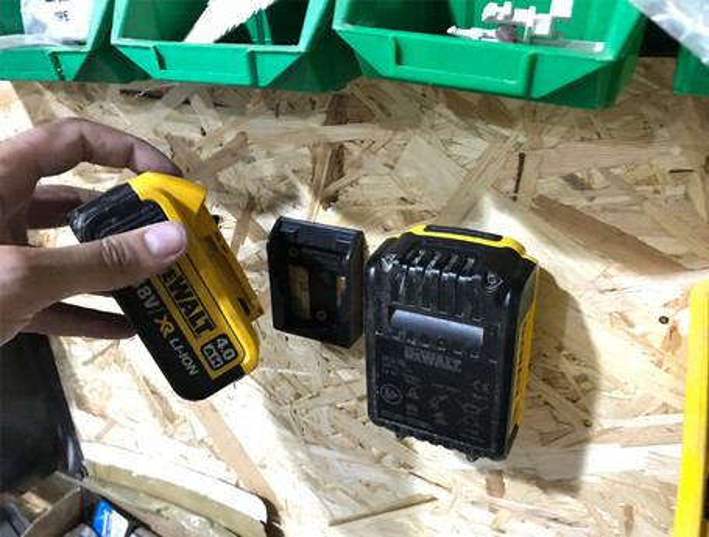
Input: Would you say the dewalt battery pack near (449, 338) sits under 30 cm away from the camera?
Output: no
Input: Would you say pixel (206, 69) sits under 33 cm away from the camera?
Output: no
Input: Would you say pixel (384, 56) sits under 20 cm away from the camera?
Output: no
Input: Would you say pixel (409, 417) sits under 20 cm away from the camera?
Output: no
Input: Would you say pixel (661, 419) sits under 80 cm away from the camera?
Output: yes
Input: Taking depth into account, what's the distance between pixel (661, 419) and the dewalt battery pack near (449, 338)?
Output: 13.2 cm
